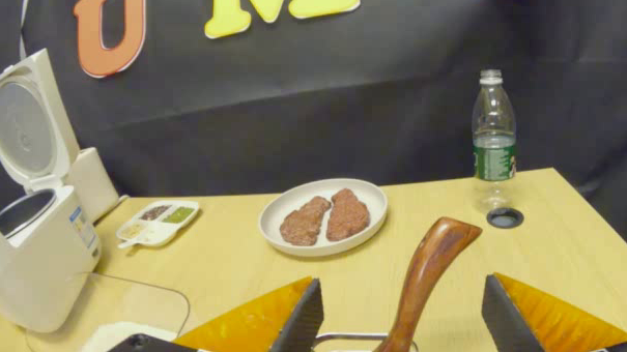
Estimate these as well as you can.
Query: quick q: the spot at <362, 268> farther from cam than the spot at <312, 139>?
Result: Nope
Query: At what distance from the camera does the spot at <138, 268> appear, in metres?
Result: About 0.488 m
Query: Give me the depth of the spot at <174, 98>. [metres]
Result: About 0.754 m
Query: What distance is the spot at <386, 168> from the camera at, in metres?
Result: About 0.720 m
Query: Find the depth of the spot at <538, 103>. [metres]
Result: About 0.569 m
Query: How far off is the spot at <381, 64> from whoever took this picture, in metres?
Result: About 0.626 m
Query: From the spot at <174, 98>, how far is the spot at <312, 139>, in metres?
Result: About 0.373 m
